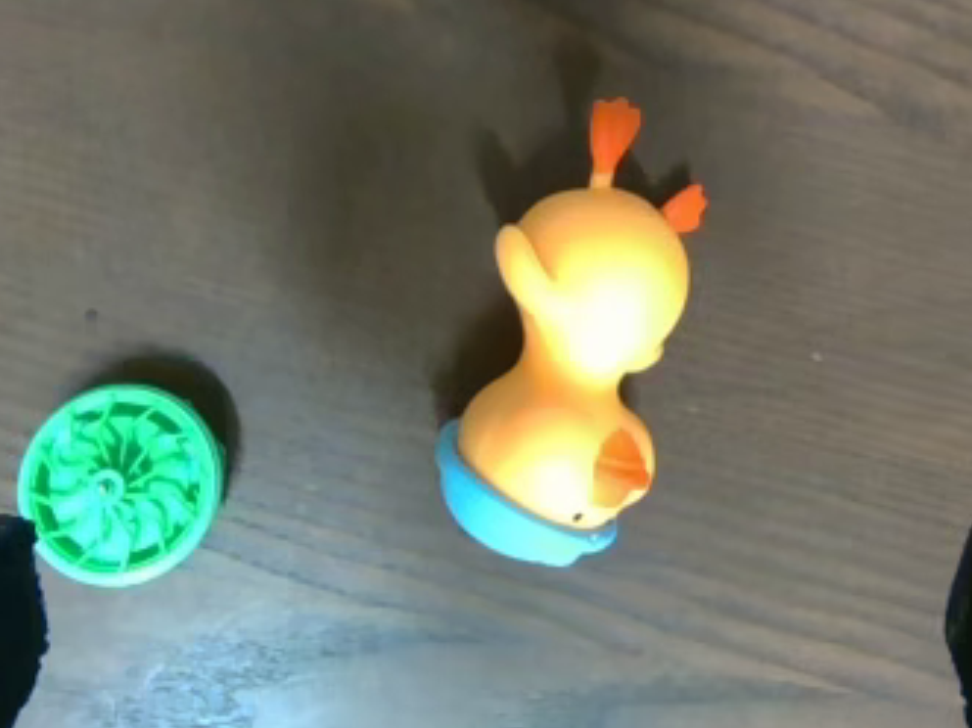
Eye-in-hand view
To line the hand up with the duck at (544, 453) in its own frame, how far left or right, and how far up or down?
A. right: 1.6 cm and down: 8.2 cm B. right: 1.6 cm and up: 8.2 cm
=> A.
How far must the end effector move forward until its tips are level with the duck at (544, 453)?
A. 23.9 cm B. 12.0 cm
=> B.
